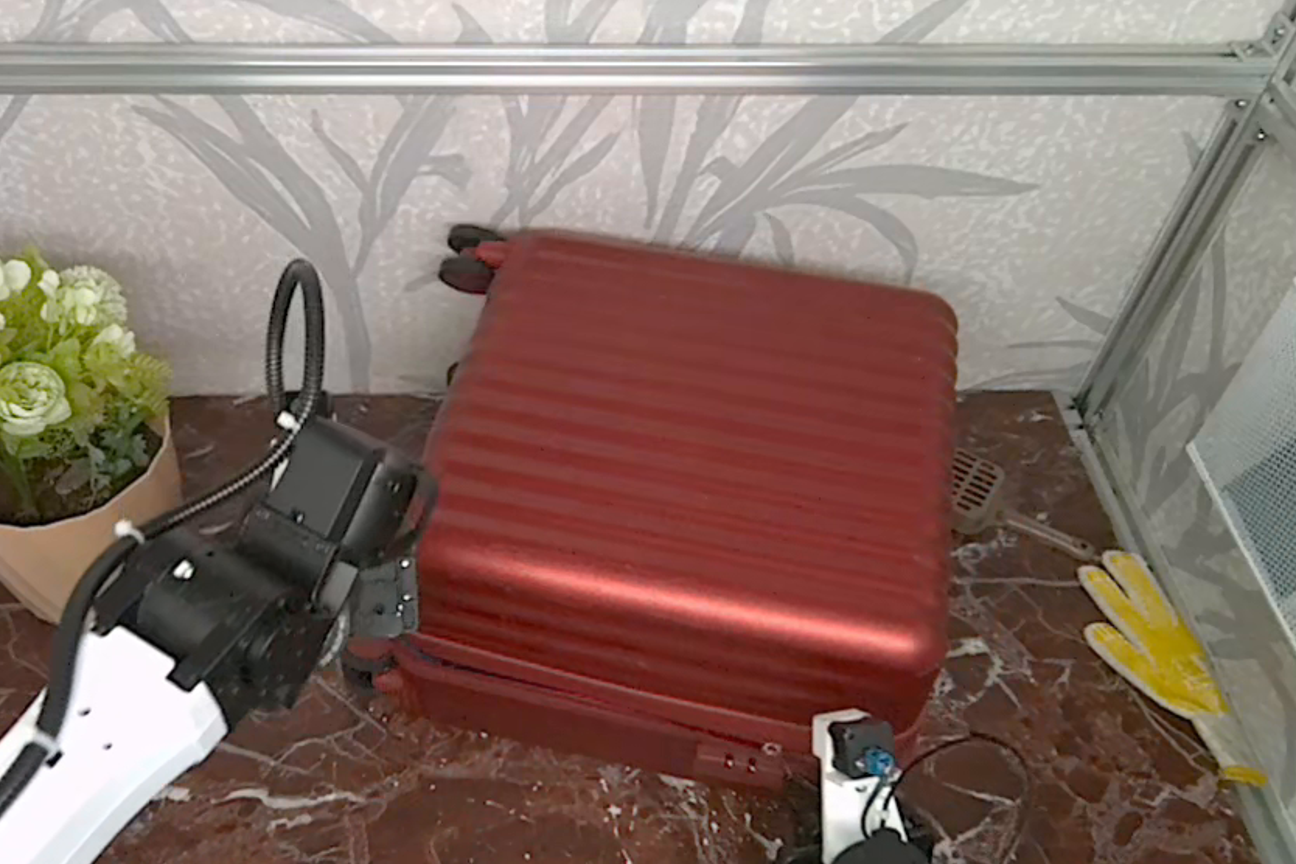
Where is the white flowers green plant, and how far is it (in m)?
(70, 398), 0.869 m
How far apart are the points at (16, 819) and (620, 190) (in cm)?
82.7
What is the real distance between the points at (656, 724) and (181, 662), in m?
0.45
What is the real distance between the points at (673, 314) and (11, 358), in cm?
52.8
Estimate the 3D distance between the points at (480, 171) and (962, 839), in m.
0.71
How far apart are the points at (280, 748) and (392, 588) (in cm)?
35.6
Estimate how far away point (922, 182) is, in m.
1.08
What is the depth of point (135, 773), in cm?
47.2
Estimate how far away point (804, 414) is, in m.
0.90
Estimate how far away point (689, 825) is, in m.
0.93
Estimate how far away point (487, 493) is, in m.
0.83
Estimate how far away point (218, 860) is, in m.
0.92
